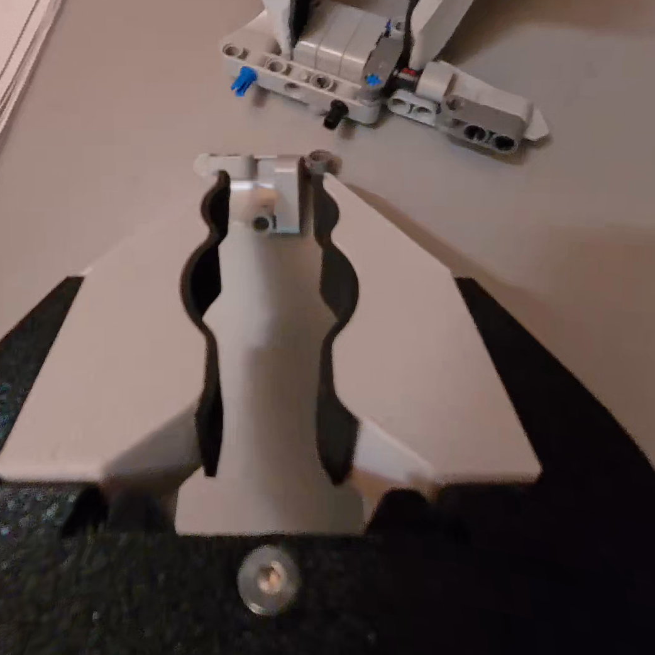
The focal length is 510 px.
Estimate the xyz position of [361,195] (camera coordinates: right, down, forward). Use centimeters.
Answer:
(1.1, -4.4, 16.0)

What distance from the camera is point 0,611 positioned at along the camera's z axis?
0.051m

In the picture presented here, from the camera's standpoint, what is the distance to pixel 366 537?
0.063 m

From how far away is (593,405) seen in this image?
80 mm

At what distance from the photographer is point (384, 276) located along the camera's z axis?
0.098 metres

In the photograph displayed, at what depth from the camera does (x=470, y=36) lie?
0.152 meters

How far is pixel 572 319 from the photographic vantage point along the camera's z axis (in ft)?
0.515

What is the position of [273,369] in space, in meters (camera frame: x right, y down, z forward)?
(-0.018, 0.012, 0.168)

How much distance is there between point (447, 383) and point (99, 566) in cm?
5.1

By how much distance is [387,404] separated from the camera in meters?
0.077

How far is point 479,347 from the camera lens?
86 mm

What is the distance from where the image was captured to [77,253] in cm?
17.1

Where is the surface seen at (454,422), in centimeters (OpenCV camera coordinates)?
(1.7, 1.2, 7.6)
